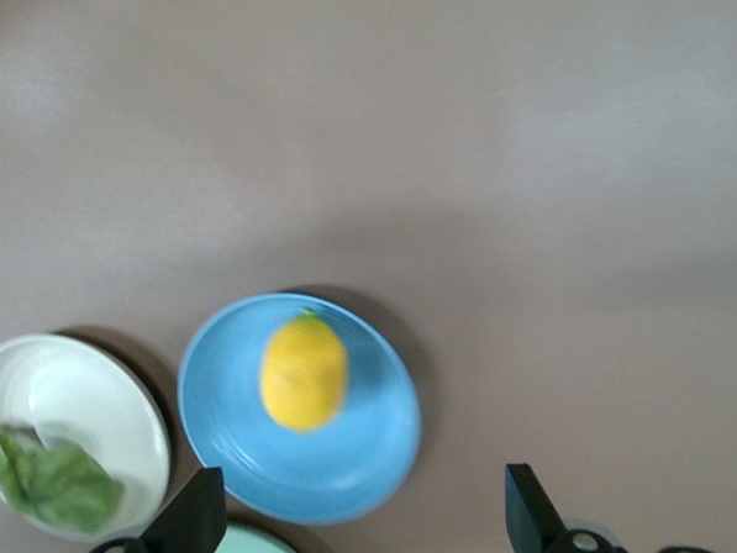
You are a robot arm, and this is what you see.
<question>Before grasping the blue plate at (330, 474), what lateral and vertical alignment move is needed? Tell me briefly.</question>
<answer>Move the gripper 45 mm left and 120 mm down.</answer>
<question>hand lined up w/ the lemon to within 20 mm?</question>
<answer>No.</answer>
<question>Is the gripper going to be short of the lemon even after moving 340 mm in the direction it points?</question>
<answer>No.</answer>
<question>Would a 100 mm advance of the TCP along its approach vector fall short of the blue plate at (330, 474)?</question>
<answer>Yes.</answer>
